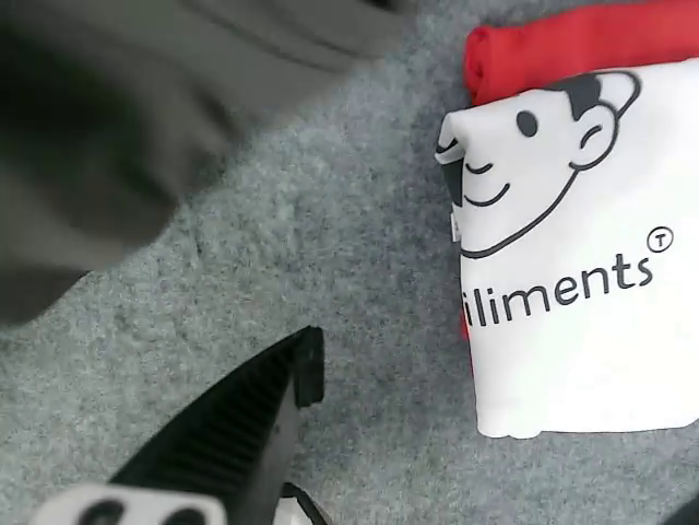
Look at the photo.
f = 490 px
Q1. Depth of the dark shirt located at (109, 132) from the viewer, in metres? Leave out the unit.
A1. 0.216

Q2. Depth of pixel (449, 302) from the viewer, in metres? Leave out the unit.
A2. 0.262

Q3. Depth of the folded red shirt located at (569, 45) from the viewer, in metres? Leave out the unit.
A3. 0.218

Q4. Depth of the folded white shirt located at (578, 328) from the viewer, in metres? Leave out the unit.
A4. 0.226

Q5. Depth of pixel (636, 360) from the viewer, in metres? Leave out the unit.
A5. 0.230

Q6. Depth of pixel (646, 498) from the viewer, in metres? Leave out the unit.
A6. 0.294

